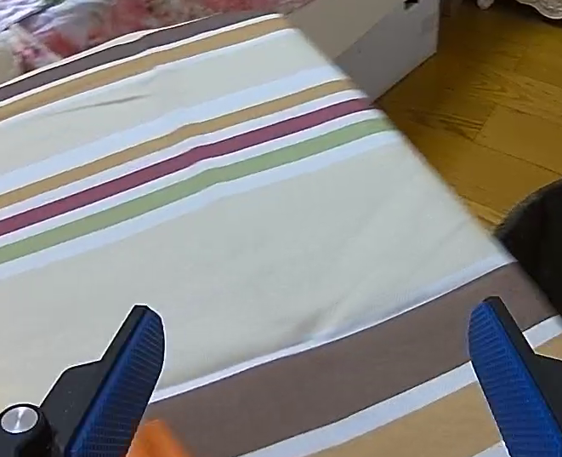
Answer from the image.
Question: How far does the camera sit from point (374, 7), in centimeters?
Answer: About 107.1 cm.

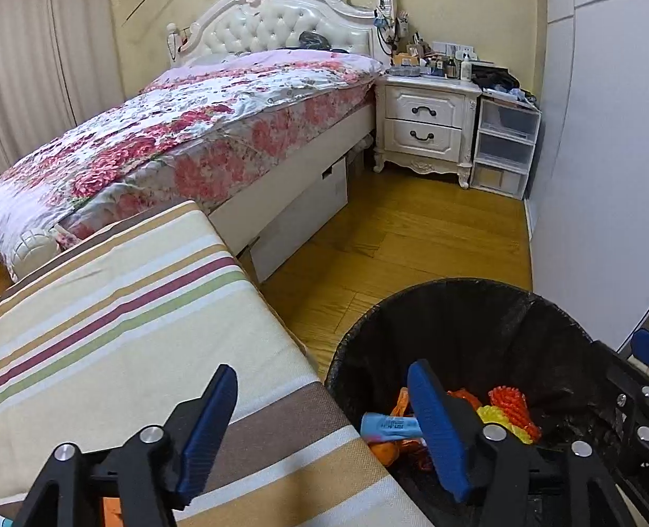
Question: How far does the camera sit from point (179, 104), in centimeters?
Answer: About 92.4 cm.

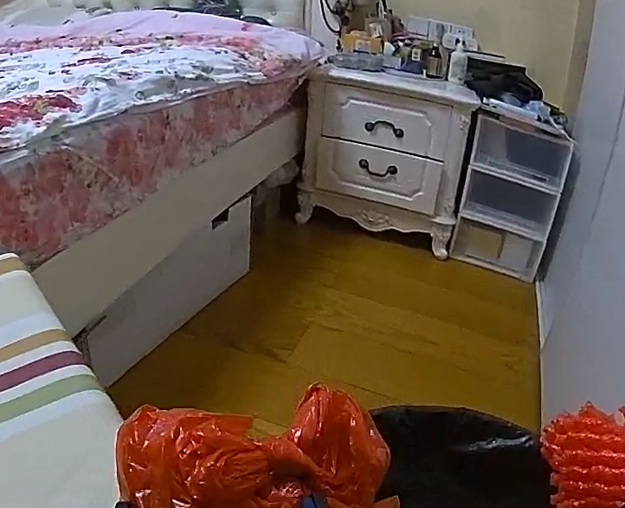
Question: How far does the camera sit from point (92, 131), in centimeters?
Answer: About 78.1 cm.

